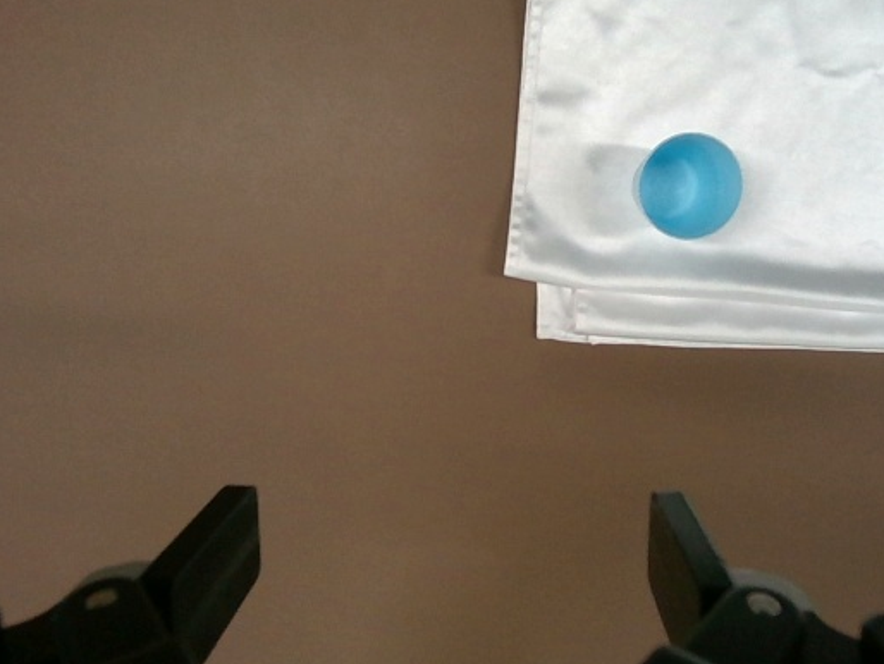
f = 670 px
Which way should the camera pan to push the cloth at <848, 40> out of the frame as quickly as possible: right or left?
=> Left.
If you cut the photo in half but wanted to keep the blue cup, which half would you throw away, right or left?
=> Left.
A hand reaching in from which edge of the photo is less likely to knock the blue cup, right or left?
=> Left.
A card covers exactly one half of the image, right or left. Which half must it be if the cloth at <848, 40> is hidden?
=> Right.
